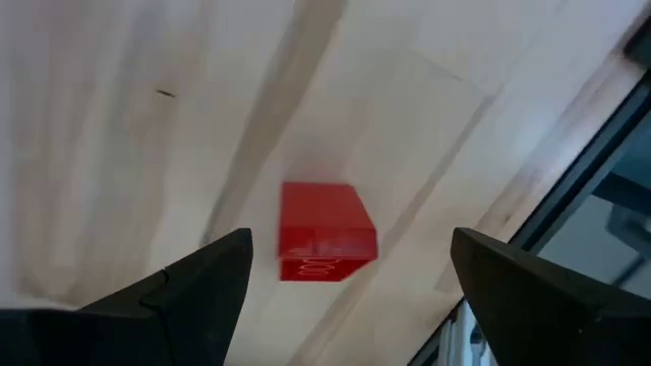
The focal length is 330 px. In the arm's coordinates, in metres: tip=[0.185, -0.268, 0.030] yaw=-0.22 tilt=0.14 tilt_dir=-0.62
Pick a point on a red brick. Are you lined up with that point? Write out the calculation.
Red brick: at (324, 232)
Spot straight below the gripper: (358, 243)
Error right in the image ≈ -0.011 m
Error up in the image ≈ 0.006 m
Image right, in the arm's axes = (cos(yaw), sin(yaw)) = (cos(-0.22), sin(-0.22)) = (0.976, -0.218)
Image up, in the arm's axes = (-sin(yaw), cos(yaw)) = (0.218, 0.976)
Move = error right × image right + error up × image up = -0.011 × (0.976, -0.218) + 0.006 × (0.218, 0.976) = (-0.009, 0.008) m
New position = tip + move = (0.185, -0.268) + (-0.009, 0.008) = (0.176, -0.260) m
Distance to move = √((-0.009)² + 0.008²) = 0.012 m
Lined up (within 0.02 m)? 0.012 < 0.02, so yes
